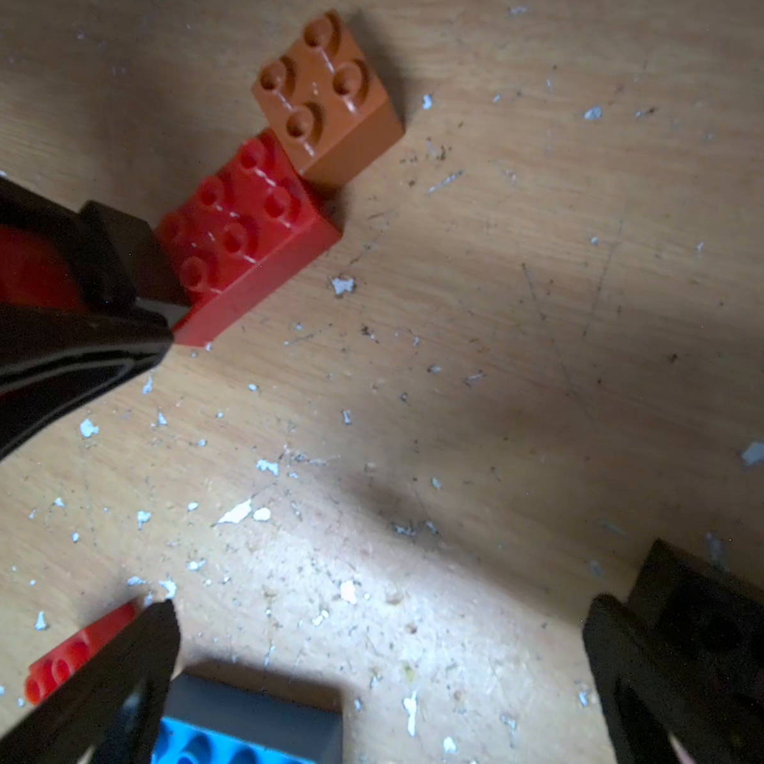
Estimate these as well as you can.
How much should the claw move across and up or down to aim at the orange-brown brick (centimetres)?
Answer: 1.6 cm left and 10.1 cm up
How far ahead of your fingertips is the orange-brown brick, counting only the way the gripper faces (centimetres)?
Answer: 7.8 cm
